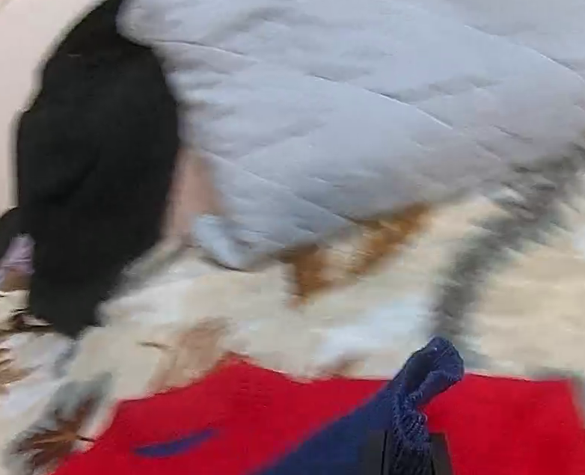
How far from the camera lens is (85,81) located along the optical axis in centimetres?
60.4

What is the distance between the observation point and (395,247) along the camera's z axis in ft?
1.086

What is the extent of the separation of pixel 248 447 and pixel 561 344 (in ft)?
0.580

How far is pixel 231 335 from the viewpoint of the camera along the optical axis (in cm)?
32.6

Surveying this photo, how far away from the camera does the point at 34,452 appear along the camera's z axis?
324 mm

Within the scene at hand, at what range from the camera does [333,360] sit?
26.7cm

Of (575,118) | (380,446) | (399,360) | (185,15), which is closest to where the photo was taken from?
(380,446)

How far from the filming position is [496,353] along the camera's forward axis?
220 millimetres

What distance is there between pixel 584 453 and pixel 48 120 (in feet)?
2.264

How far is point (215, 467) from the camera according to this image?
0.751ft

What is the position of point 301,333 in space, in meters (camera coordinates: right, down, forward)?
(0.006, 0.063, 0.298)

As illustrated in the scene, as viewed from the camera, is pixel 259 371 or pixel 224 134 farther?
pixel 224 134

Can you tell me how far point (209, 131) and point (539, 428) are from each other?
1.029ft

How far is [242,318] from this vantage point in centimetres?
33.8

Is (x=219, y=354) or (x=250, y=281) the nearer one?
(x=219, y=354)

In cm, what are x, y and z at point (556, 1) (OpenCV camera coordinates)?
(20.5, -21.5, 30.9)

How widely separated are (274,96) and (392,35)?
103 millimetres

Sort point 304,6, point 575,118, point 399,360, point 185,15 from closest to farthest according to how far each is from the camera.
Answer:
point 399,360, point 575,118, point 304,6, point 185,15

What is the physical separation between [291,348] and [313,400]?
6.4cm

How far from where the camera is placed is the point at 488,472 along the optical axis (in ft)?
0.527

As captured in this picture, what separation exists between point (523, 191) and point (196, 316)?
273 millimetres

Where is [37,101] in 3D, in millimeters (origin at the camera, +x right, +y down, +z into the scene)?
(-427, -237, 653)

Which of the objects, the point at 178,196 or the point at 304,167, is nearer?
the point at 304,167
